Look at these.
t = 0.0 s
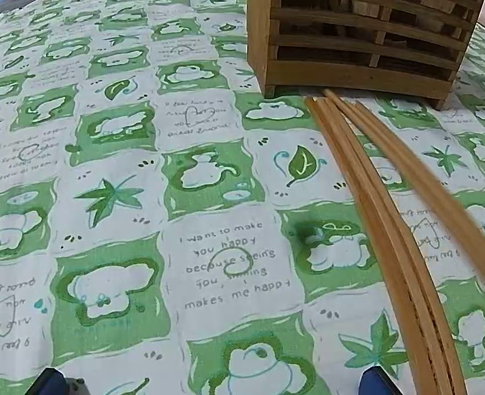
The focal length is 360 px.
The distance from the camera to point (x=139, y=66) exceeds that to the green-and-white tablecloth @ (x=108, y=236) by 0.098 m.
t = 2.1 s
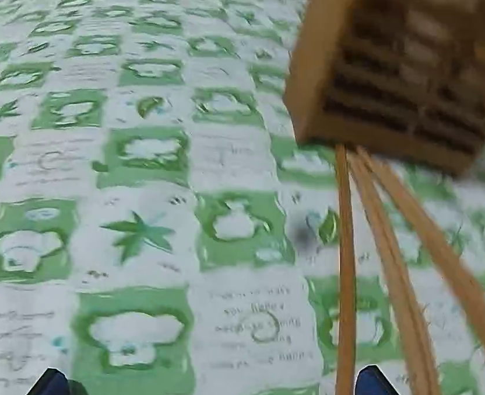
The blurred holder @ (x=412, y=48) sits 0.170 m from the camera.
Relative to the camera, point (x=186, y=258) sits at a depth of 0.143 m.
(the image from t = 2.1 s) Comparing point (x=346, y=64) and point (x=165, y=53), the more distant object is point (x=165, y=53).
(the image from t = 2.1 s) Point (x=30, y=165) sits 0.159 m from the camera.
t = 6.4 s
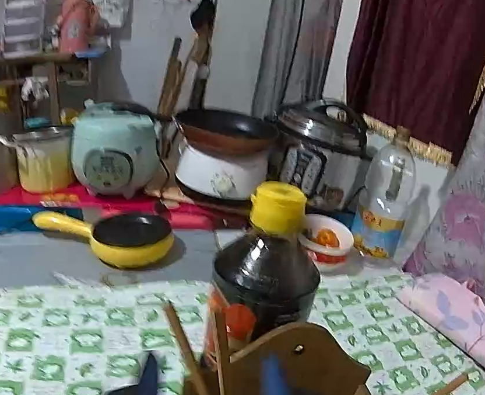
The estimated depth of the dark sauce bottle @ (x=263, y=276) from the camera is 0.218 m.
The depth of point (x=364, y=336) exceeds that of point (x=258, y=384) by 0.281 m.
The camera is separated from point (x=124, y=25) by 1.972 m.
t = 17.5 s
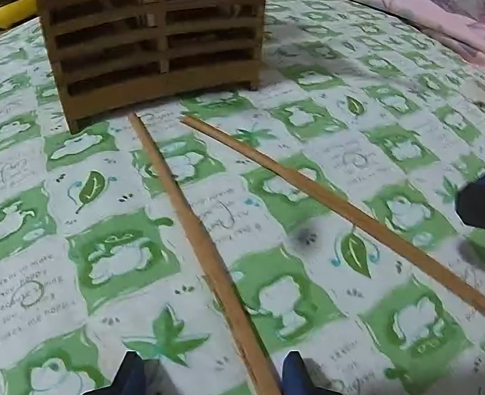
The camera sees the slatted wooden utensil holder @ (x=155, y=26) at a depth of 0.198 m.
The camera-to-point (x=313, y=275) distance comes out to 0.148 m.
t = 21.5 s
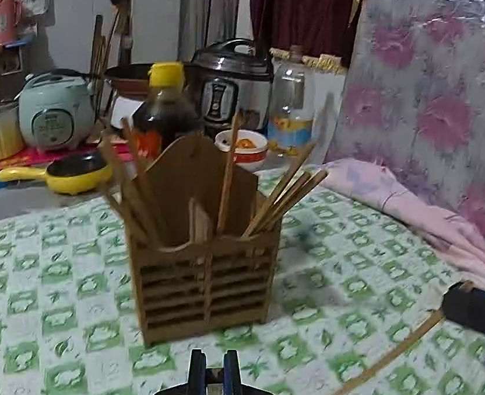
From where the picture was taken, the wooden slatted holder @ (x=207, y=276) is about 0.331 m away.
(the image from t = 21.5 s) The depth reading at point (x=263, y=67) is 1.003 m.
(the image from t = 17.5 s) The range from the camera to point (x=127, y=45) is 0.201 m.
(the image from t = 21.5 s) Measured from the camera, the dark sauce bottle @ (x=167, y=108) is 0.344 m away.
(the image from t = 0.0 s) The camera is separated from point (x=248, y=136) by 0.184 m.
